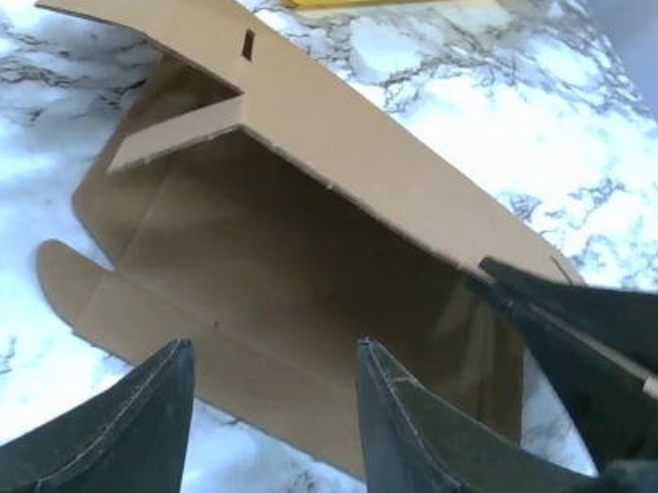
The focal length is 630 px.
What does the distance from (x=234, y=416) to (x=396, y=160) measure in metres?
0.117

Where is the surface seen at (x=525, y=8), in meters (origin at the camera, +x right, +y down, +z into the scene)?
(0.178, -0.215, 0.585)

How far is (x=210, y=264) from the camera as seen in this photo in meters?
0.259

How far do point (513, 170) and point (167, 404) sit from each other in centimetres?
37.3

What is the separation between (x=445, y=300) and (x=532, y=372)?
0.073 metres

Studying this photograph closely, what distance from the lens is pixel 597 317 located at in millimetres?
163

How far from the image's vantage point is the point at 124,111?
269 millimetres

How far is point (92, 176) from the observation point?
0.242m

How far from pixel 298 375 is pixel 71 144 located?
131 millimetres

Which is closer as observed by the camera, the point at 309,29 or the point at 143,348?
the point at 143,348

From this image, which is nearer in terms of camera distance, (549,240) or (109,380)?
(109,380)

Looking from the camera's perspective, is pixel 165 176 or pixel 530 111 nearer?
pixel 165 176

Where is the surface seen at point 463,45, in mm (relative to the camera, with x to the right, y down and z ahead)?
(100, -150, 481)

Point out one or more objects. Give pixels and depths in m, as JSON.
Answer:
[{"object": "paper box", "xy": [264, 253], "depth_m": 0.279}]

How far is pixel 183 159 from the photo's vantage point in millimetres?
274

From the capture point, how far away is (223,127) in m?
0.176

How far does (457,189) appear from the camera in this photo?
0.921ft

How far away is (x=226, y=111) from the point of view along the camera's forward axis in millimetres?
184
